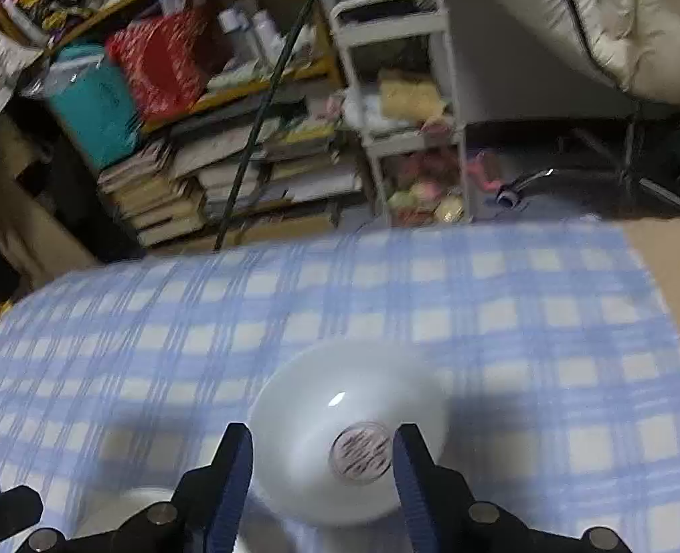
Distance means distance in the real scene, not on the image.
How far are the spot at pixel (191,27) and the spot at pixel (357,394) from each other? about 89.8 cm
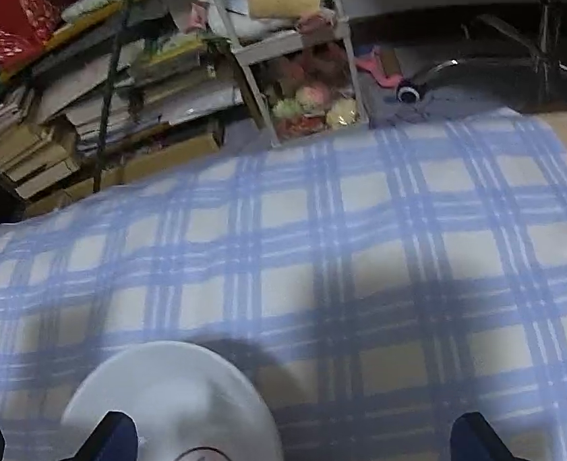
How far are the spot at pixel (338,193) and the spot at pixel (33,299) from each other? about 23.8 cm
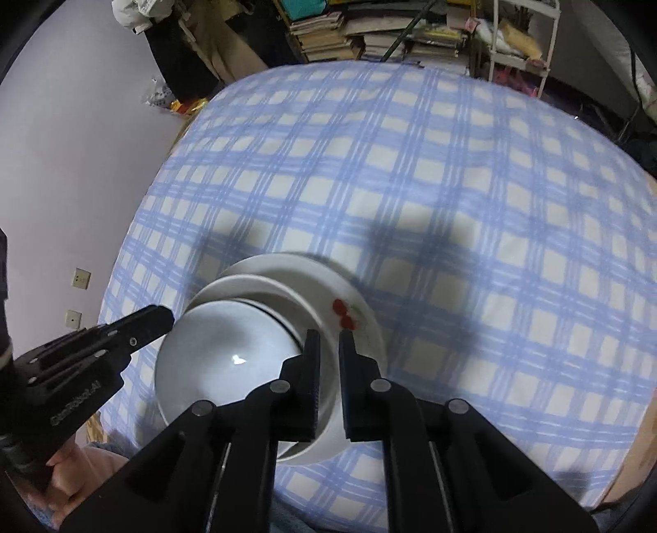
How far are the spot at pixel (393,219) and the spot at pixel (494,201) from each other? about 10.3 cm
